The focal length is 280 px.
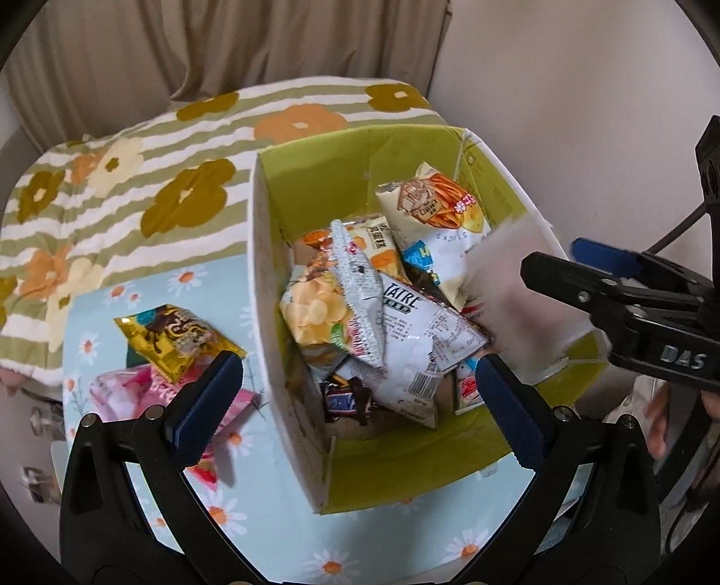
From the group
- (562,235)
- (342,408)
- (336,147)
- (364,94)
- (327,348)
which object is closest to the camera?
(327,348)

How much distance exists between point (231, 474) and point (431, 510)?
21.5 centimetres

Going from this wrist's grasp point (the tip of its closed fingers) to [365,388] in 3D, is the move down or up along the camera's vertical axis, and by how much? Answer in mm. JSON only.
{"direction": "down", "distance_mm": 63}

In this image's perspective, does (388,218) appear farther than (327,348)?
Yes

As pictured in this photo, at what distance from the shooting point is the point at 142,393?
0.181m

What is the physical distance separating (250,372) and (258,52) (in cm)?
123.3

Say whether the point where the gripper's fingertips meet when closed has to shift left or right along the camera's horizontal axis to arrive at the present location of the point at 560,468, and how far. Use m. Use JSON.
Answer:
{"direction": "right", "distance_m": 0.050}

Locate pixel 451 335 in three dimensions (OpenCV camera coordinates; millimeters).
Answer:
(74, 49, 216)

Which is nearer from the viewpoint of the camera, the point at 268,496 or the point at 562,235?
the point at 268,496

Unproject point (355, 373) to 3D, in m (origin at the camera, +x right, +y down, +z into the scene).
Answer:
(-0.005, 0.085, 0.232)

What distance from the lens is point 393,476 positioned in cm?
16.0

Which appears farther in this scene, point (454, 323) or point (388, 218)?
point (388, 218)

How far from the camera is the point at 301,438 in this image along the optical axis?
0.157m

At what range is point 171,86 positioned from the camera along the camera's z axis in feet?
2.537

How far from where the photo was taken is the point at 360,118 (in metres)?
0.835

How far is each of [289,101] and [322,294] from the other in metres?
0.965

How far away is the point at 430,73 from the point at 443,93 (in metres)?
0.146

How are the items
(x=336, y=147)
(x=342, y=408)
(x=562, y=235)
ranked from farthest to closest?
(x=562, y=235) > (x=336, y=147) > (x=342, y=408)

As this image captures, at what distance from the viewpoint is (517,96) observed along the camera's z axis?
2.244ft

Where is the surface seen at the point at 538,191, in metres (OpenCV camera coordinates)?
(0.580, -0.279, 0.746)

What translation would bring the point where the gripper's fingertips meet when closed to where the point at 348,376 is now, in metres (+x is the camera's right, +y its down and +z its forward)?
(-0.011, 0.054, 0.105)

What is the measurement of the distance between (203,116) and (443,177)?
1.017 m

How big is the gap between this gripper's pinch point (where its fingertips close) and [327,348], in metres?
0.080

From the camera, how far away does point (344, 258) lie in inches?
8.20

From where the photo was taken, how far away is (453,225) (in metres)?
0.248

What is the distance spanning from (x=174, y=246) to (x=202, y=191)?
183 millimetres

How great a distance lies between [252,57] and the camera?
0.846 m
